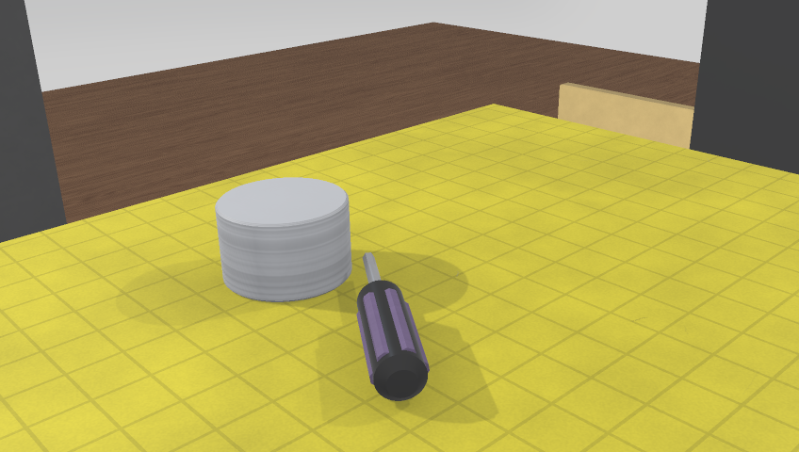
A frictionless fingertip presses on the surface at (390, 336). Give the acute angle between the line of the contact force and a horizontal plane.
roughly 81 degrees

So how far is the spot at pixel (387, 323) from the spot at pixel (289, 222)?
roughly 2 inches

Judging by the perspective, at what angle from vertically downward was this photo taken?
roughly 67 degrees

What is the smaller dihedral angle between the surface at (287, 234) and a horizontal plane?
roughly 90 degrees

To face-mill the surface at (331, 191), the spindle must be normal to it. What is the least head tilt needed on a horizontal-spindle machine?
roughly 90 degrees

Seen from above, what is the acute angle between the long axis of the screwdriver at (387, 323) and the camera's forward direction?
roughly 8 degrees

